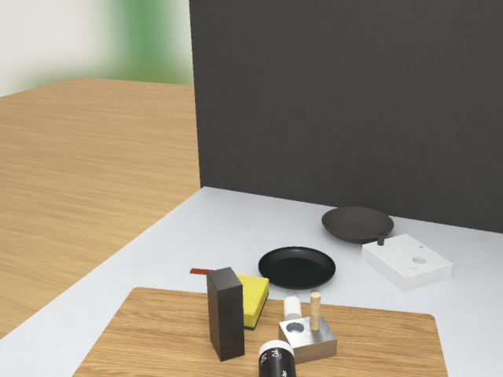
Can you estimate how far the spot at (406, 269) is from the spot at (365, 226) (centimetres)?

22.6

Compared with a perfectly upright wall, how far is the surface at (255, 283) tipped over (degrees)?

90

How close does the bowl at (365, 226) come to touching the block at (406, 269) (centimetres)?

1.0

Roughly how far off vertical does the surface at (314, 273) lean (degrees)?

90

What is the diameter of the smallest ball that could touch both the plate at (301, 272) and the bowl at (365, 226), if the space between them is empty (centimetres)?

5.8

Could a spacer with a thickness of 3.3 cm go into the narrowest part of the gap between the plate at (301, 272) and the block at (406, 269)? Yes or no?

Yes.

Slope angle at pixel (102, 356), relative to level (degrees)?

0

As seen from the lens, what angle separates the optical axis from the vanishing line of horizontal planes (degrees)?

23

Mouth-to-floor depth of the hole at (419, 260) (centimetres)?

1.2

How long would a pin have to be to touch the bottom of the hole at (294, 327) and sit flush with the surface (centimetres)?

1.0

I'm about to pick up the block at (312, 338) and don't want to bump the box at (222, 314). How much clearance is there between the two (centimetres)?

6.1

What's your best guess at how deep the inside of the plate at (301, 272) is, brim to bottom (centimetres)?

1.4

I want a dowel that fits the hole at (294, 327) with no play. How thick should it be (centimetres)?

2.8

